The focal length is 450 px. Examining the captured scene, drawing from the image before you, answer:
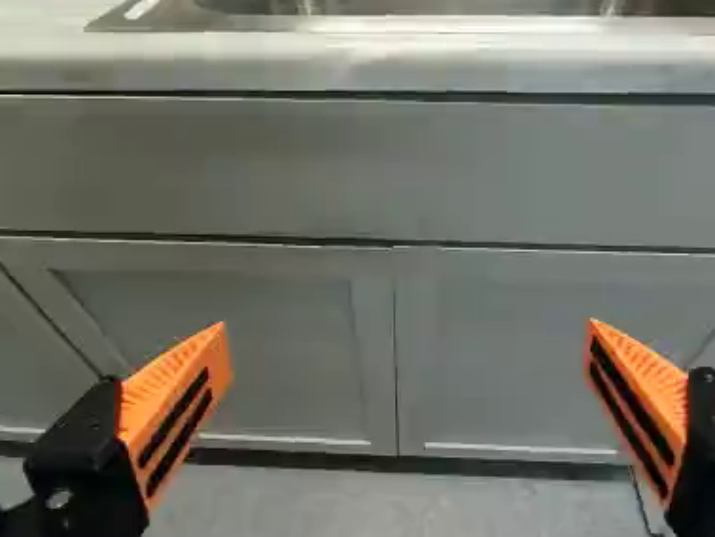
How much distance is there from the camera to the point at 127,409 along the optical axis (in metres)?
0.140

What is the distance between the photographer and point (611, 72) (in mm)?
305

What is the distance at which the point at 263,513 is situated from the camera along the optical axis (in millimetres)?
957

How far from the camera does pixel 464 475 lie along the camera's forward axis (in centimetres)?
95.9

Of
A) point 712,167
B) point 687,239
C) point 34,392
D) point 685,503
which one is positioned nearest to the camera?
point 685,503

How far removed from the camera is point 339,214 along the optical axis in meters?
0.442

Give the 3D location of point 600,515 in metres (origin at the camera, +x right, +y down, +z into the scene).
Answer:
(0.479, 0.485, 0.883)

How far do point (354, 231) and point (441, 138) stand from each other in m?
0.139

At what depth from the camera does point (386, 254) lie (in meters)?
0.477

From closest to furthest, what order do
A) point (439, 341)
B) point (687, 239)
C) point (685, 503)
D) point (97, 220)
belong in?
point (685, 503), point (687, 239), point (97, 220), point (439, 341)

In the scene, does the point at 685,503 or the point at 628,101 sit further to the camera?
the point at 628,101

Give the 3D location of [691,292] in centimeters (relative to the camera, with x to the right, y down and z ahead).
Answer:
(37.8, 2.7, 47.9)

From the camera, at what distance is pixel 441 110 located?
34.3 centimetres

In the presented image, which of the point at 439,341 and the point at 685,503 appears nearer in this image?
the point at 685,503

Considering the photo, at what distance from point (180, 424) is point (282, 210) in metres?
0.311

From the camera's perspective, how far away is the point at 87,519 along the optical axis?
0.113 metres

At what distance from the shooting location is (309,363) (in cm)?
67.6

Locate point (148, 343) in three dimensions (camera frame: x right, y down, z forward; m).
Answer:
(-0.296, 0.104, 0.689)

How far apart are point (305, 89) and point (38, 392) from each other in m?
0.783

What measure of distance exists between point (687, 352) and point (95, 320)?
793mm

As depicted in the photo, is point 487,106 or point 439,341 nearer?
point 487,106

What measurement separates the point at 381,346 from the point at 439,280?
0.164 metres

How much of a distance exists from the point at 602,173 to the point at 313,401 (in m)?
0.585
